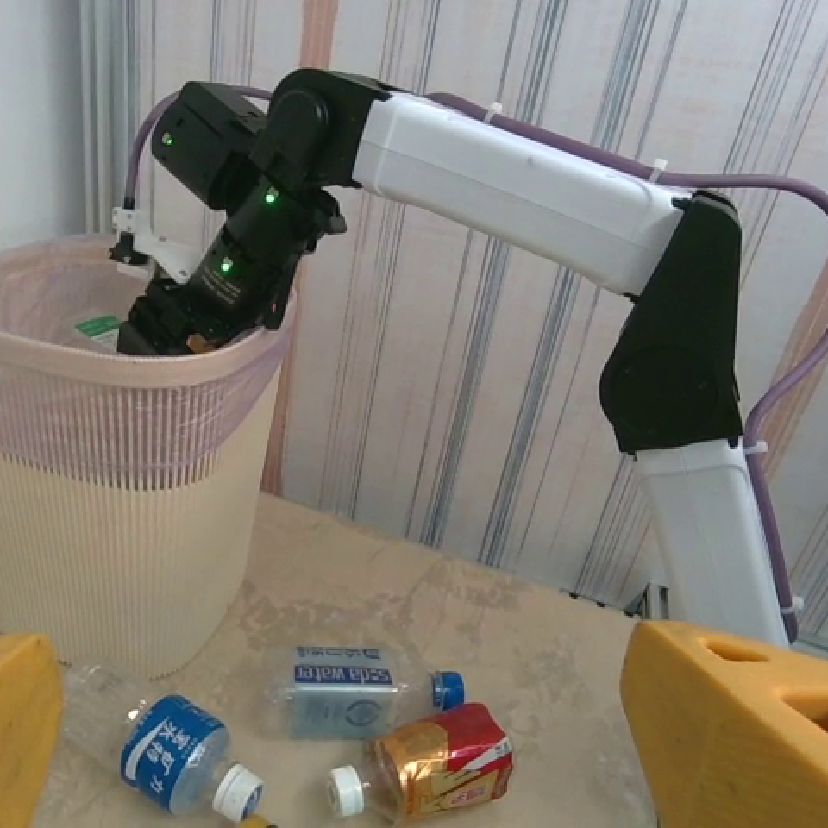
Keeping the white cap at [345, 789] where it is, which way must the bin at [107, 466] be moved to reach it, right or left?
Right.

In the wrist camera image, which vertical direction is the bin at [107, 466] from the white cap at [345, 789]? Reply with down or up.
Up.

